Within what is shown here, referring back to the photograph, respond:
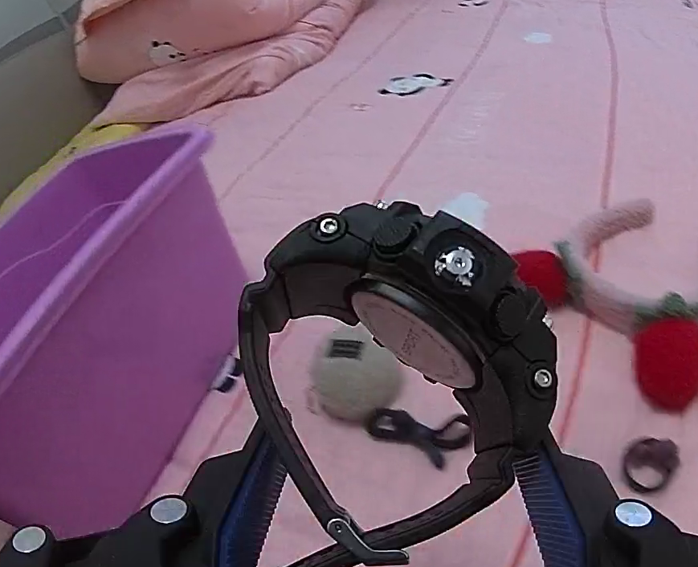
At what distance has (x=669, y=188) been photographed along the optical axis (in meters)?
0.424

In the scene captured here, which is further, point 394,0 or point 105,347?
point 394,0

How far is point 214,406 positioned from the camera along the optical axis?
401 millimetres

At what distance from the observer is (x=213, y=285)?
41.8cm

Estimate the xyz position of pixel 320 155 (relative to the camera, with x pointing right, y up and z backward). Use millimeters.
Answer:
(-43, 181, -685)

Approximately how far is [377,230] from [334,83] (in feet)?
2.943

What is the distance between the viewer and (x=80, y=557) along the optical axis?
66 mm

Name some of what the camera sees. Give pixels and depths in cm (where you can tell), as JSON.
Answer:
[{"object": "beige pompom", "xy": [354, 379], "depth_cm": 34.0}, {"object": "black watch", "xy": [422, 317], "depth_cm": 9.2}, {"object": "strawberry headband", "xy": [631, 309], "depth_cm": 31.3}, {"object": "dark ring", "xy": [649, 463]}, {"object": "black hair tie", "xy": [418, 427]}]

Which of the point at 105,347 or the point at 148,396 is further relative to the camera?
the point at 148,396

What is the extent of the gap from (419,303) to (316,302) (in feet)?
0.081

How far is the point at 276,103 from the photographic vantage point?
914mm

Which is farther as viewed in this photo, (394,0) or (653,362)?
(394,0)

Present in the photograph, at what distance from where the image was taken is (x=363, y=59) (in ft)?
3.200

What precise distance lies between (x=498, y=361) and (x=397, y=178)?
0.508m

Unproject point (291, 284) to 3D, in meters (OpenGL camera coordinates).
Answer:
(-0.012, 0.000, -0.101)

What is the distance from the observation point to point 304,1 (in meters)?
1.048

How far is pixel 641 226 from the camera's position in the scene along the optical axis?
402 mm

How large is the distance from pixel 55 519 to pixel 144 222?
223 mm
